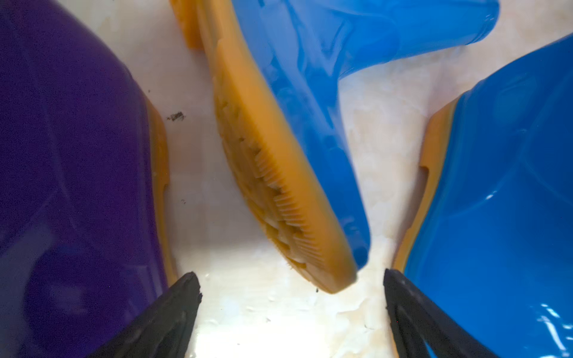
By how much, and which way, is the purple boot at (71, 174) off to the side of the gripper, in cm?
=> left by 7.9 cm
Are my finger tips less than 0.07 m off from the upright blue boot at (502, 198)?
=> no
